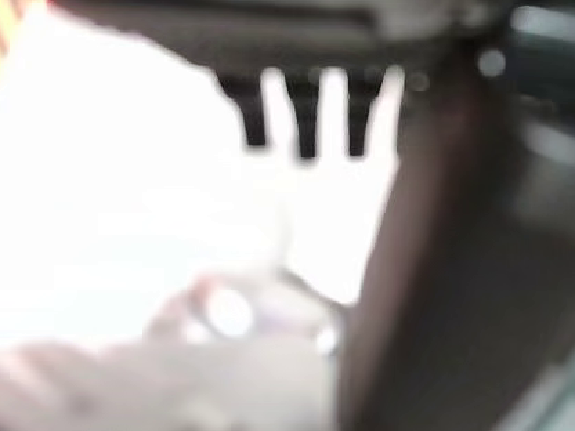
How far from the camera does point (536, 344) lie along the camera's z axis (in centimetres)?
6.3

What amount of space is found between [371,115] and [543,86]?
0.307 ft

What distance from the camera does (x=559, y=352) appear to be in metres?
0.063

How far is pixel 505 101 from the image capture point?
45 mm

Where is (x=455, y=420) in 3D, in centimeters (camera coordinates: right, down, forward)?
(3.4, 4.2, 8.4)

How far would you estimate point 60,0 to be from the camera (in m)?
0.056

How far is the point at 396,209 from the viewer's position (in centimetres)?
7.1

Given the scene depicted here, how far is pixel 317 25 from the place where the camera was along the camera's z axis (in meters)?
0.053

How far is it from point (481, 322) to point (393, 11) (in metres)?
0.048

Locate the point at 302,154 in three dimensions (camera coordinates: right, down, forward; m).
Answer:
(0.005, -0.022, 0.151)

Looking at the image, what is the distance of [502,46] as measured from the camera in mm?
46

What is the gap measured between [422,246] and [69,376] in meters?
0.181

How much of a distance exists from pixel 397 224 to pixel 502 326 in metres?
0.023

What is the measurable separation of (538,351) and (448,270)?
21 millimetres

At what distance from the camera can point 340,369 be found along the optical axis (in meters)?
0.102

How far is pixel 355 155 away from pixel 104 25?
0.112 metres

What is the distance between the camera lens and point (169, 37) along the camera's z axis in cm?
6.5

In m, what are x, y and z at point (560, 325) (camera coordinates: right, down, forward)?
(0.041, 0.016, 0.059)
